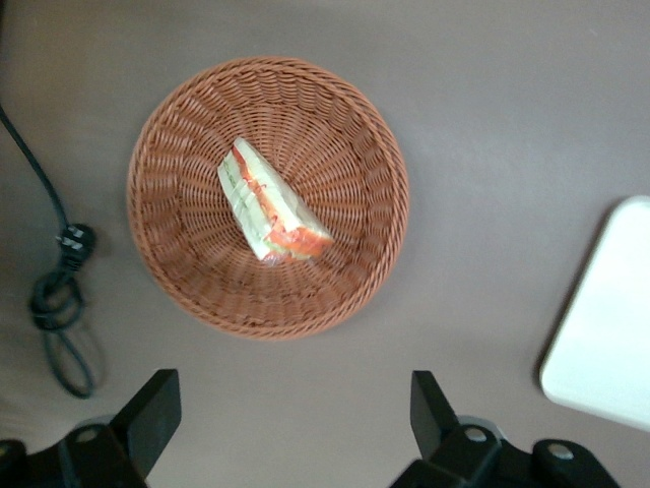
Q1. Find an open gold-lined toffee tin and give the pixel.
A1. No open gold-lined toffee tin in this image.

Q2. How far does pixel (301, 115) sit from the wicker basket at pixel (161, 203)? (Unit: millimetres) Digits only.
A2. 183

